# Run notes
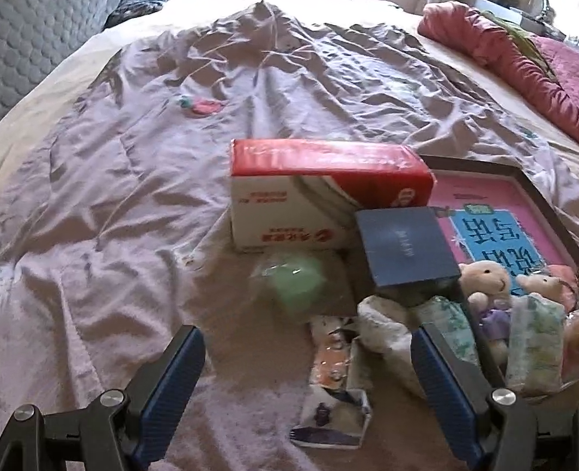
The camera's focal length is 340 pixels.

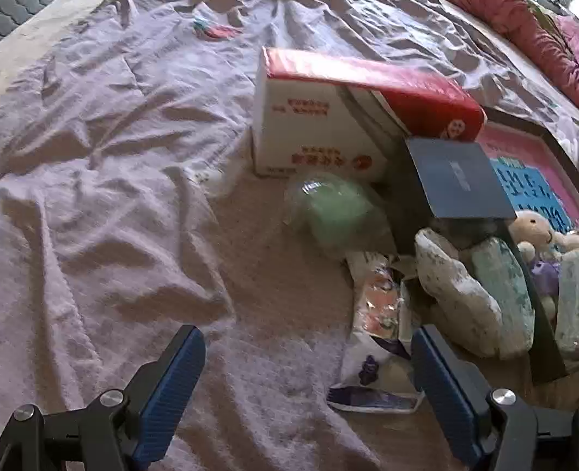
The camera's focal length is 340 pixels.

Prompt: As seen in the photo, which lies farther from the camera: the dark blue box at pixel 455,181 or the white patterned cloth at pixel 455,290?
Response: the dark blue box

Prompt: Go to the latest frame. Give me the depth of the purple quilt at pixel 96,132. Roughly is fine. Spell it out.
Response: twenty-five centimetres

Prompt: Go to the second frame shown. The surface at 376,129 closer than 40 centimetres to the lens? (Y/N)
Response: Y

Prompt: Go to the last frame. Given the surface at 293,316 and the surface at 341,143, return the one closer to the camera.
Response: the surface at 293,316

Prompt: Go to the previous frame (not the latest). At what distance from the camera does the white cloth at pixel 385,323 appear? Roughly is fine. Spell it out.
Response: twenty centimetres

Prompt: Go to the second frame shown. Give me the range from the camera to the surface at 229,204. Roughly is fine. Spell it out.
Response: twenty-two centimetres

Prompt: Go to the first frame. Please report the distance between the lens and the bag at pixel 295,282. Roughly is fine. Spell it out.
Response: twenty-four centimetres

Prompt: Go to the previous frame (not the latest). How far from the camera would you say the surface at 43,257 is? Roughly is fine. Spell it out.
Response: twenty-six centimetres

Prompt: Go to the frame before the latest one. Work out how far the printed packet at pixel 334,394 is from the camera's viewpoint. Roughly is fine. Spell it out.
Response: twenty centimetres

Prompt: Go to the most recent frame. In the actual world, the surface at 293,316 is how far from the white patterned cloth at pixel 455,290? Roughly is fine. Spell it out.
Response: nine centimetres

